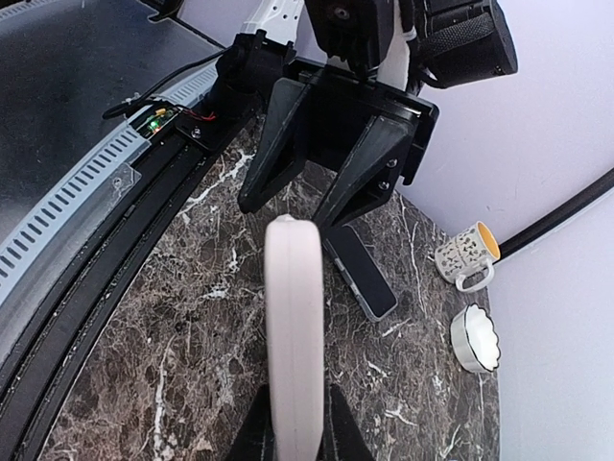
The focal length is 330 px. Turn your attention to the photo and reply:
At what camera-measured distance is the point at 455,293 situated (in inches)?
24.89

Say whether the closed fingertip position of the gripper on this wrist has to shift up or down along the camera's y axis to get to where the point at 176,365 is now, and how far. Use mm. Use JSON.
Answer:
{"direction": "down", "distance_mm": 70}

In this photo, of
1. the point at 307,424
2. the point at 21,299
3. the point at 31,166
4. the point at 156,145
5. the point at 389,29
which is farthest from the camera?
the point at 156,145

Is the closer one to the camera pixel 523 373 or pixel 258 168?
pixel 258 168

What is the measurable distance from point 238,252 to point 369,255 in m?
0.221

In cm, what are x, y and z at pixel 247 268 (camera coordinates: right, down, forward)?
(-5.7, 4.3, 37.3)

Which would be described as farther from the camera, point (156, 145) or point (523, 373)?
point (523, 373)

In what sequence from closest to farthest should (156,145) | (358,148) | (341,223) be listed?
(358,148)
(341,223)
(156,145)

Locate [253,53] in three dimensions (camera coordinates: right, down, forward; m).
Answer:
(-0.055, -0.222, 0.367)

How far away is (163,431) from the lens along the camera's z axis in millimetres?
229

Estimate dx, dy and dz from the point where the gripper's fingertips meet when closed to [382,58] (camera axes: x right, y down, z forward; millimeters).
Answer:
(40, -134, 45)

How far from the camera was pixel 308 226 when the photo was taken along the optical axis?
0.237 ft

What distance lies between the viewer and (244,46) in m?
0.370

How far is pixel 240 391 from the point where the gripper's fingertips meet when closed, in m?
0.229

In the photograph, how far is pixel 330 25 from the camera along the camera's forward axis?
127 millimetres

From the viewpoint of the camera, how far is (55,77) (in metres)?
0.327

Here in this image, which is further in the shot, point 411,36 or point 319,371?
point 411,36

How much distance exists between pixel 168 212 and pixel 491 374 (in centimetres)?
68.0

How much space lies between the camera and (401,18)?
128 millimetres

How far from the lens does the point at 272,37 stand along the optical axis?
0.370 metres

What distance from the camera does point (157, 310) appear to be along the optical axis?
286 mm

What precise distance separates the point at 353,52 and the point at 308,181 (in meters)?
0.390

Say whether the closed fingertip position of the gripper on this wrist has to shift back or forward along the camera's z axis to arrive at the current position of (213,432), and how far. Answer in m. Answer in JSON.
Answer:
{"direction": "back", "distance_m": 0.025}

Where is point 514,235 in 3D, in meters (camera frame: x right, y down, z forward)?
(0.598, 0.012, 0.772)

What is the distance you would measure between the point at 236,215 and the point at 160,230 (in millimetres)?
103

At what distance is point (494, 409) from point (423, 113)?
64.0 centimetres

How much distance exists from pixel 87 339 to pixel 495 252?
669mm
